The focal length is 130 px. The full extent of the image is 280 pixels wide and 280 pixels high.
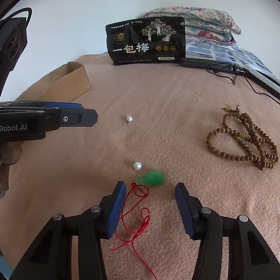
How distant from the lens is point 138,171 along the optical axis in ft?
0.46

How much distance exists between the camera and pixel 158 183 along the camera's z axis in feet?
0.41

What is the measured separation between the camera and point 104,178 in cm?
13.9

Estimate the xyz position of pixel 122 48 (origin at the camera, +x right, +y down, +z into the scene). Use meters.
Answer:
(-0.057, -0.280, 0.335)

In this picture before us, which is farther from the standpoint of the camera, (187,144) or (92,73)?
(92,73)

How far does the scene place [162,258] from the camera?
80mm

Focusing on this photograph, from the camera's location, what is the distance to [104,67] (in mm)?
388

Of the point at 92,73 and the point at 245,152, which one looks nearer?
the point at 245,152

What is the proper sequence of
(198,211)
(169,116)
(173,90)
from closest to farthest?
1. (198,211)
2. (169,116)
3. (173,90)

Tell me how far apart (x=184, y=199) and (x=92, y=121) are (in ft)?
0.38

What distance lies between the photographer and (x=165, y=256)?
0.08 meters

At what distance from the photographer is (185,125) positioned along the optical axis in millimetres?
172

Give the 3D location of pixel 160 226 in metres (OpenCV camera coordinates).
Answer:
(0.017, 0.078, 0.100)

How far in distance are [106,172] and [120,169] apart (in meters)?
0.02

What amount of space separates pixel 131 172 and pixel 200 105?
0.506 feet

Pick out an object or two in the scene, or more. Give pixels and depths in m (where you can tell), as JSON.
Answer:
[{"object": "red cord", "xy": [143, 226]}, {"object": "green pendant", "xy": [151, 178], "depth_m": 0.131}, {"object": "brown bead necklace", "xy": [244, 138]}, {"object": "folded quilt", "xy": [210, 19]}]

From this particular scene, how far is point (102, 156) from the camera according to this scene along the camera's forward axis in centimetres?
15.7

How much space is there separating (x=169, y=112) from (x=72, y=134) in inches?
6.04
